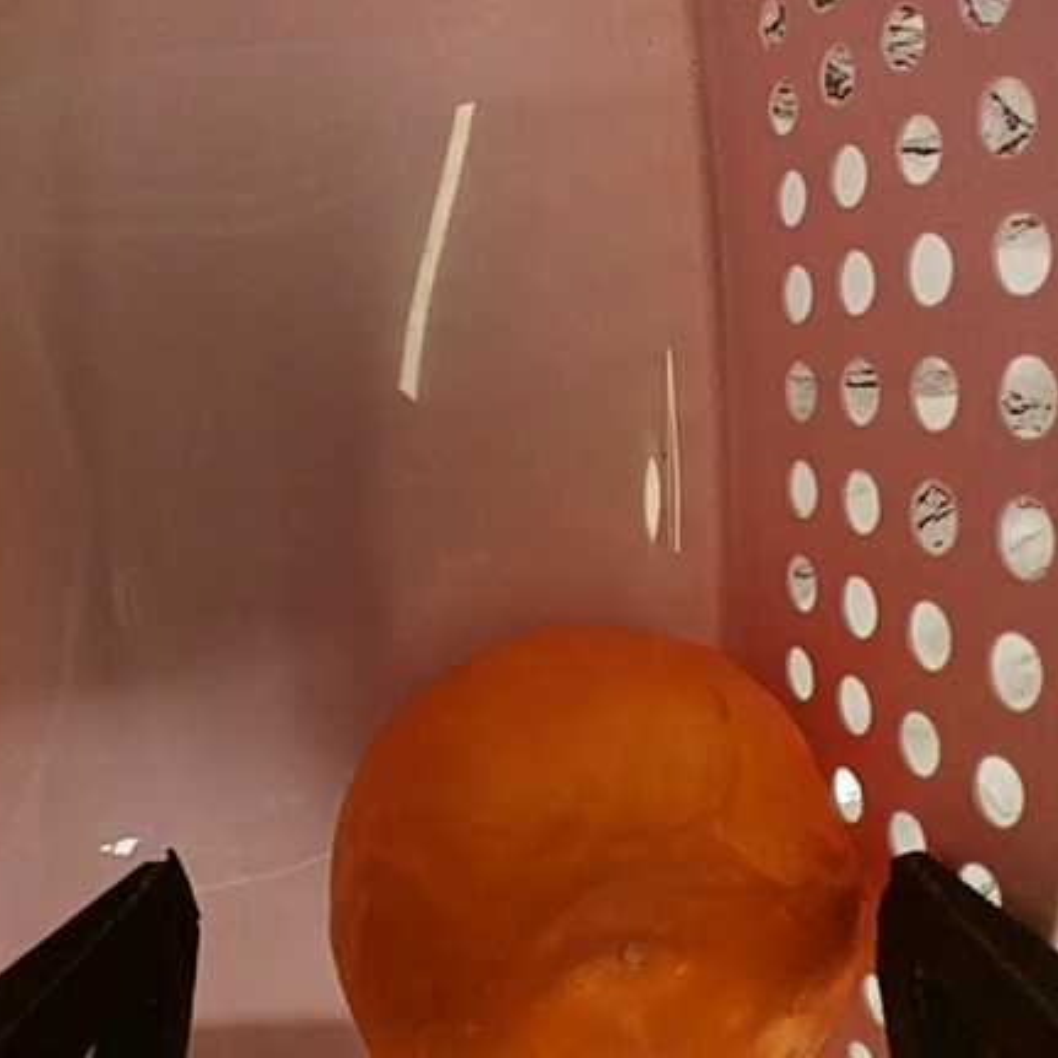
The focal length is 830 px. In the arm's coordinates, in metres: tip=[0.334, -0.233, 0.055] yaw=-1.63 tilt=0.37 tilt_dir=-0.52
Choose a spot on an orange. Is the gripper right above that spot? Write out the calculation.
Orange: at (595, 862)
Spot straight below the gripper: (533, 915)
Error right in the image ≈ 0.006 m
Error up in the image ≈ 0.011 m
Image right, in the arm's axes = (cos(yaw), sin(yaw)) = (cos(-1.63), sin(-1.63)) = (-0.059, -0.998)
Image up, in the arm's axes = (-sin(yaw), cos(yaw)) = (0.998, -0.059)
Move = error right * image right + error up * image up = 0.006 * (-0.059, -0.998) + 0.011 * (0.998, -0.059) = (0.011, -0.007) m
New position = tip + move = (0.334, -0.233) + (0.011, -0.007) = (0.345, -0.240) m
Length of the move = sqrt(0.011^2 + (-0.007)^2) = 0.013 m
Lined up (within 0.02 m)? 0.013 < 0.02, so yes
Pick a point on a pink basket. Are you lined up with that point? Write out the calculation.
Pink basket: at (393, 273)
Spot straight below the gripper: (533, 915)
Error right in the image ≈ -0.013 m
Error up in the image ≈ 0.082 m
Image right, in the arm's axes = (cos(yaw), sin(yaw)) = (cos(-1.63), sin(-1.63)) = (-0.059, -0.998)
Image up, in the arm's axes = (-sin(yaw), cos(yaw)) = (0.998, -0.059)
Move = error right * image right + error up * image up = -0.013 * (-0.059, -0.998) + 0.082 * (0.998, -0.059) = (0.083, 0.008) m
New position = tip + move = (0.334, -0.233) + (0.083, 0.008) = (0.417, -0.225) m
Length of the move = sqrt(0.083^2 + 0.008^2) = 0.083 m
Lined up (within 0.02 m)? 0.083 >= 0.02, so no
